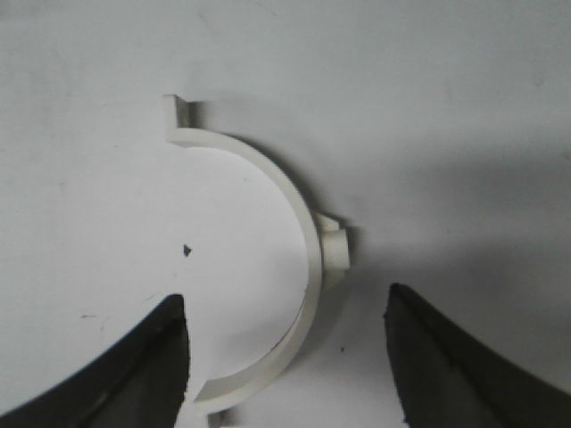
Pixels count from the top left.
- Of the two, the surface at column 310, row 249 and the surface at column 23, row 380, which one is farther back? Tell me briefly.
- The surface at column 23, row 380, it's more distant.
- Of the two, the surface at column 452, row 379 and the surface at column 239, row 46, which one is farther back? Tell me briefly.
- The surface at column 239, row 46, it's more distant.
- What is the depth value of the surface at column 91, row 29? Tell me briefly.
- Roughly 21.8 centimetres.
